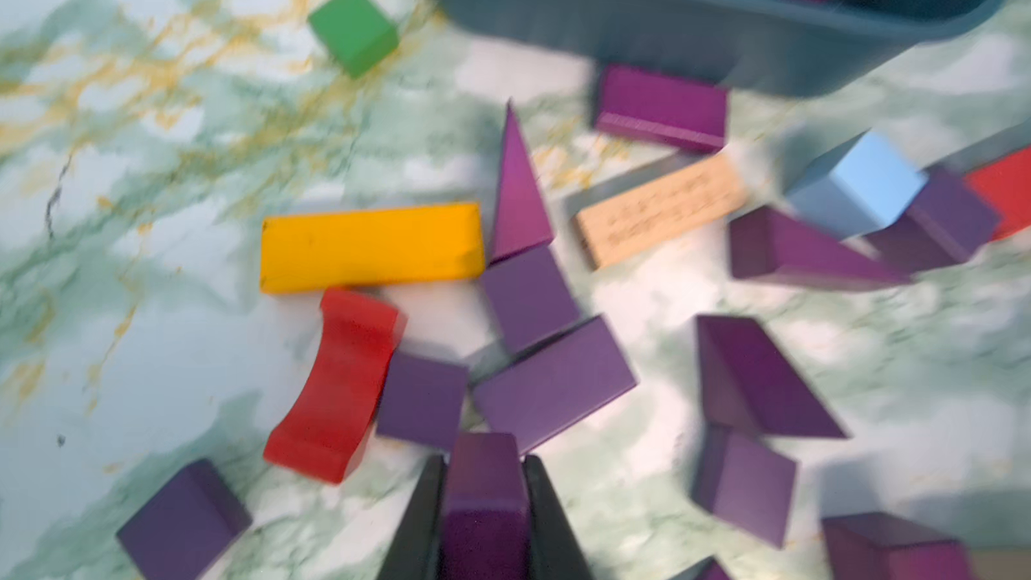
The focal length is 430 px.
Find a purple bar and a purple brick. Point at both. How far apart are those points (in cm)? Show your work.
Purple bar: pixel (663, 108), depth ≈ 20.2 cm
Purple brick: pixel (189, 524), depth ≈ 15.3 cm
Difference in the image plane ≈ 24.0 cm
Depth difference = 20.2 - 15.3 = 4.9 cm
Distance = √(difference in the image plane² + depth difference²) = √(24.0² + 4.9²) = 24.5 cm
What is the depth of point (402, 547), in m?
0.068
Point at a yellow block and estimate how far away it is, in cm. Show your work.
Location: (412, 244)
Opposite edges: (367, 211), (373, 284)
Span in the image = √((373 - 367)² + (284 - 211)²) = 73 px
True span ≈ 2.9 cm
Distance = focal length × true span / span in the image = 430 × 2.9 / 73 = 17.1 cm
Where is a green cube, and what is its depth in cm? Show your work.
Location: (352, 28)
Opposite edges: (329, 50), (380, 9)
Span in the image = √((380 - 329)² + (50 - 9)²) = 65 px
True span ≈ 3.0 cm
Distance = focal length × true span / span in the image = 430 × 3.0 / 65 = 19.8 cm
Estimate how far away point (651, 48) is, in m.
0.197
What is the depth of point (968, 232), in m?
0.177
